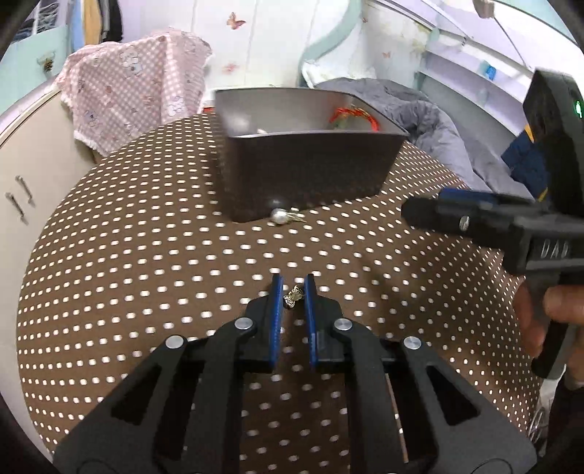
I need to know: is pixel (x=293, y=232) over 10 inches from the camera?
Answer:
No
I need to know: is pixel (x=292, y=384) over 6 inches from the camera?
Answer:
No
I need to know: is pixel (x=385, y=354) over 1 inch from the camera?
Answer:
Yes
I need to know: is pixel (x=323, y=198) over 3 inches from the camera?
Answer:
Yes
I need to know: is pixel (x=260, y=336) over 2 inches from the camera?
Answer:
Yes
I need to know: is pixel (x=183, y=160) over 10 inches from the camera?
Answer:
No
